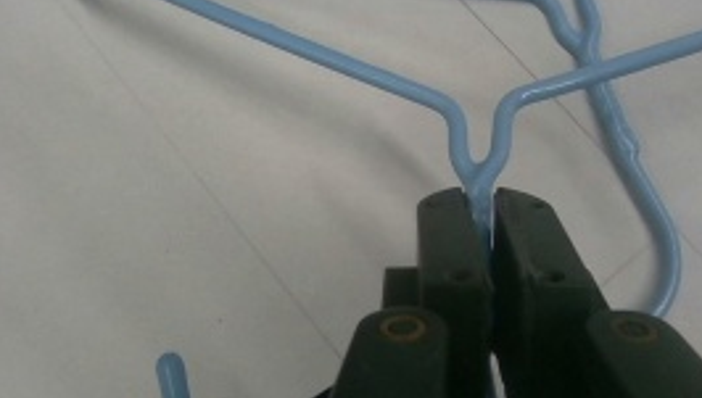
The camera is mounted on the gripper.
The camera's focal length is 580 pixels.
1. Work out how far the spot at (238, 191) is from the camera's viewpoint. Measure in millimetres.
About 171 mm
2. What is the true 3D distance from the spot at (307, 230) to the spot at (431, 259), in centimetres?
About 9 cm
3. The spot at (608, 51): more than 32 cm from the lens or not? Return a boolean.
False
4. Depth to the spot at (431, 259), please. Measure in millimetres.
About 81 mm
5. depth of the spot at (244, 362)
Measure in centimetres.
About 16 cm
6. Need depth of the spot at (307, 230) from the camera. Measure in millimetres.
About 165 mm
